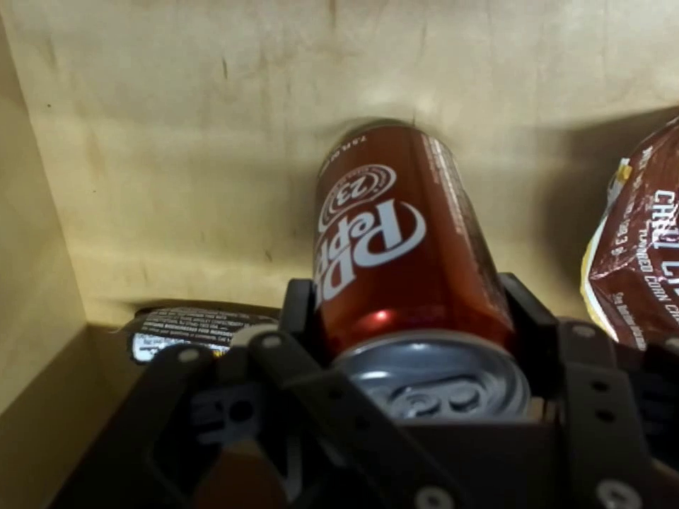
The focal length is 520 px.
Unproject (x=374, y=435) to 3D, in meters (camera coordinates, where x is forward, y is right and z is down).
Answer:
(0.082, 0.005, 0.028)

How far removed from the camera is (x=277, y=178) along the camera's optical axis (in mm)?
219

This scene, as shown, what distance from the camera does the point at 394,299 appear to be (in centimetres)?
12.9

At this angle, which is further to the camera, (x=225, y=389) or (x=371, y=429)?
(x=225, y=389)

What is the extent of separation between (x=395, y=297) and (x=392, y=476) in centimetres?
6.0

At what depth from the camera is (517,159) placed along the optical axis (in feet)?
0.676

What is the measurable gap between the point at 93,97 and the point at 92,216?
2.37 inches

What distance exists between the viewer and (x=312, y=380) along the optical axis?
0.315 feet

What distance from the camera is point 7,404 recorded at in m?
0.217

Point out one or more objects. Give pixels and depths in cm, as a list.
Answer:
- drawer floor [165,162]: 21.9 cm
- red Dr Pepper can [392,233]: 14.6 cm
- dark wrapped bar [187,331]: 24.6 cm

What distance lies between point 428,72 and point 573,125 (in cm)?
5.8

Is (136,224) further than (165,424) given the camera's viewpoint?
Yes

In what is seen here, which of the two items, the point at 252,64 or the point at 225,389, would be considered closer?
the point at 225,389

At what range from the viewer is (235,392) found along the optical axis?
0.111m

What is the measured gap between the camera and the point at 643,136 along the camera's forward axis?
197mm

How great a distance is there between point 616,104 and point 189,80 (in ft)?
0.518

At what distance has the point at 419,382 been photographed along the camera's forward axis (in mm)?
128

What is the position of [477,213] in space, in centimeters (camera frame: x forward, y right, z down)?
(22.1, 5.8, -1.7)
